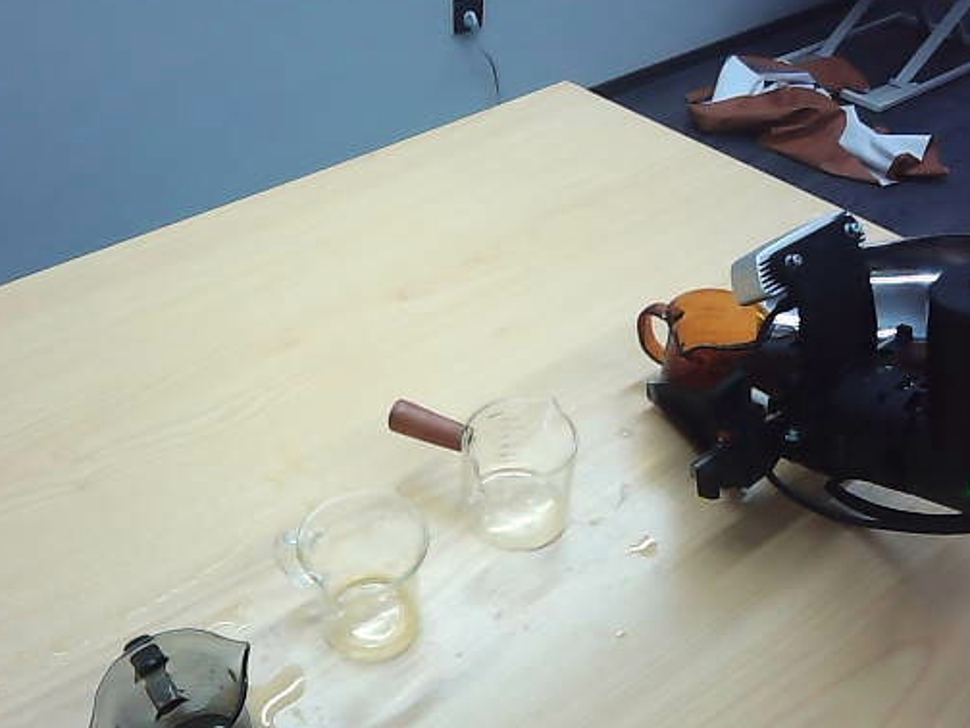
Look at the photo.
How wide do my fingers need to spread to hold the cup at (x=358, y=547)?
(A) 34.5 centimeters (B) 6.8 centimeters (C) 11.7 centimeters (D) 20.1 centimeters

B

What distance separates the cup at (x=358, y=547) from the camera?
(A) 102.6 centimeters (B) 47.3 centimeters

B

